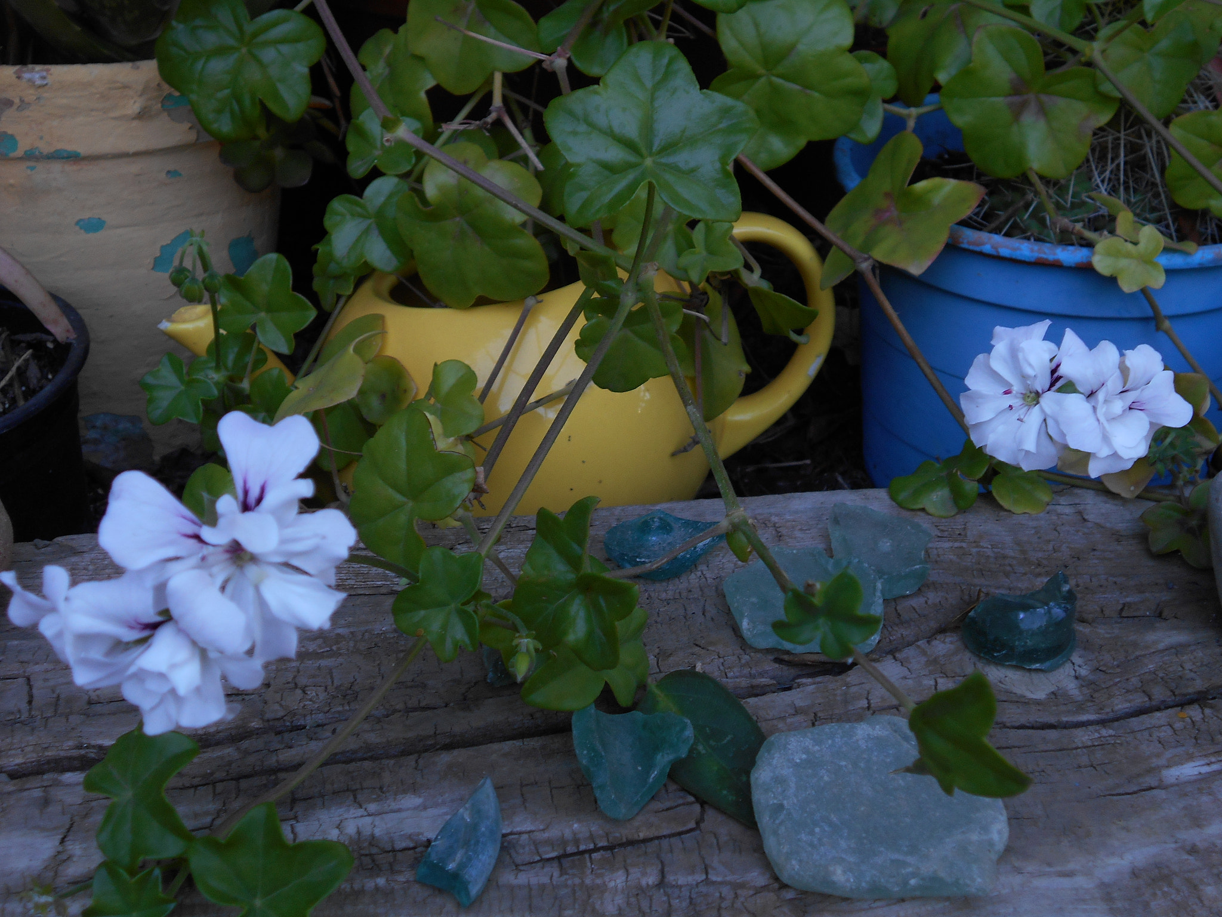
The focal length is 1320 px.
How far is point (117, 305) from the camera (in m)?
0.542
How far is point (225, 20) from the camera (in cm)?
46.9
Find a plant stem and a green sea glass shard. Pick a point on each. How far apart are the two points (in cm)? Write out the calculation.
Plant stem: pixel (870, 282), depth ≈ 43.2 cm
Green sea glass shard: pixel (628, 754), depth ≈ 33.7 cm
Gap across the image ≈ 15.5 cm
Depth gap = 43.2 - 33.7 = 9.5 cm
Straight-line distance = √(gap across the image² + depth gap²) = √(15.5² + 9.5²) = 18.2 cm
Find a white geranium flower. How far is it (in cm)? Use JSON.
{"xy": [242, 543], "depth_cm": 25.3}
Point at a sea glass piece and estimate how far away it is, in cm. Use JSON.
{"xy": [869, 817], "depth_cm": 32.4}
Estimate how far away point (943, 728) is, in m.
0.284
